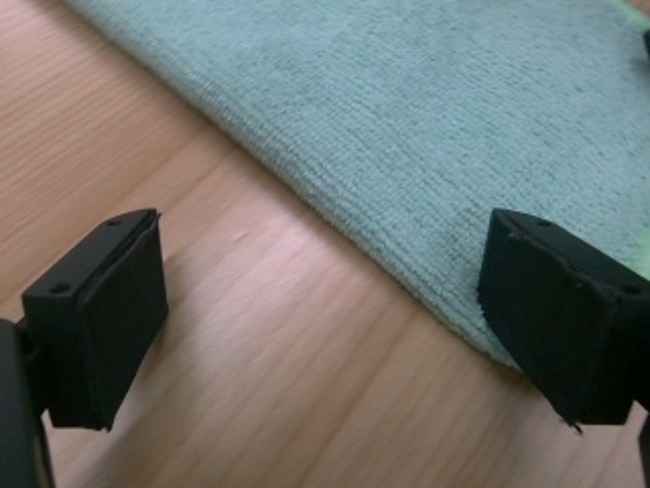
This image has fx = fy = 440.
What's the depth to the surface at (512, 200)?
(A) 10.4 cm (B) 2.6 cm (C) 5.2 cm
A
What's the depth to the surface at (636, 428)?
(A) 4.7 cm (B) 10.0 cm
B
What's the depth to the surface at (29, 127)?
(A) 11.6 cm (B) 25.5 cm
A
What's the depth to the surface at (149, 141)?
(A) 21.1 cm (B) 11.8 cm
B
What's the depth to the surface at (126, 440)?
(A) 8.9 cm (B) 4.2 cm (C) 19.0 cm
A
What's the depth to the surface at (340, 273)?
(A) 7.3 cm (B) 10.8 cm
B
